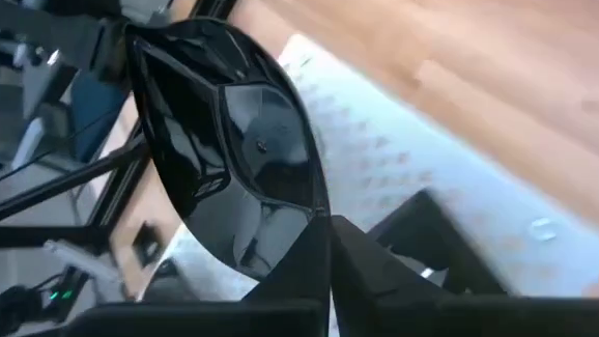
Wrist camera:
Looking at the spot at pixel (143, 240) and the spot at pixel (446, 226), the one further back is the spot at pixel (143, 240).
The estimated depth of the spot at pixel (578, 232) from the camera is 0.132 metres.
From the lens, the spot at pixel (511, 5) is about 0.281 metres away.
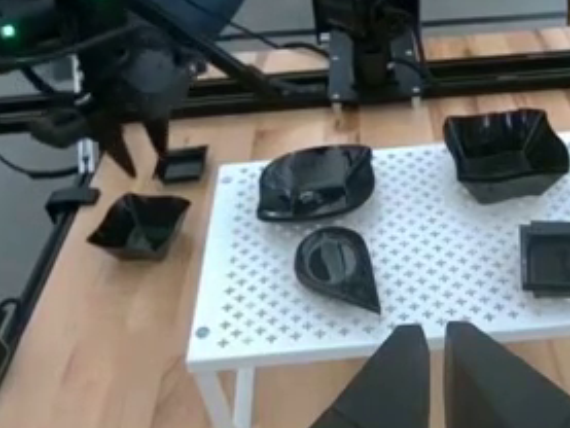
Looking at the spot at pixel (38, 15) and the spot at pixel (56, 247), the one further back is the spot at pixel (56, 247).
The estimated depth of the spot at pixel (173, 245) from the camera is 0.735 metres.
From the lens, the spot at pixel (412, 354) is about 0.088 metres away.
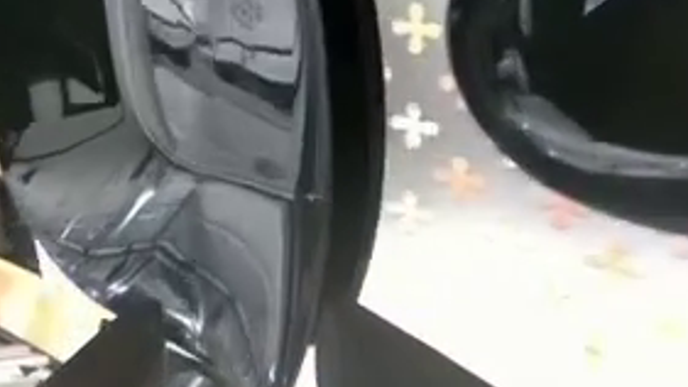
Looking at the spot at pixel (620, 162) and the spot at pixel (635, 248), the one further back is the spot at pixel (635, 248).
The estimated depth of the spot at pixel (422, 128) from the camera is 0.292 metres.
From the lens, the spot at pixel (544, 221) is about 0.283 metres away.
